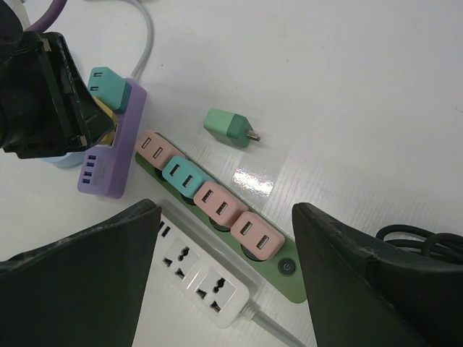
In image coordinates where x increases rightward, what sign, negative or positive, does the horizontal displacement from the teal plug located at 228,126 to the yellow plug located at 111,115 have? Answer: negative
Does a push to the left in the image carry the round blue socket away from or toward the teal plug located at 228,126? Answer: away from
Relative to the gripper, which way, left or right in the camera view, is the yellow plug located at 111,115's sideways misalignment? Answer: left
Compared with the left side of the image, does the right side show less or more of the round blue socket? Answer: less
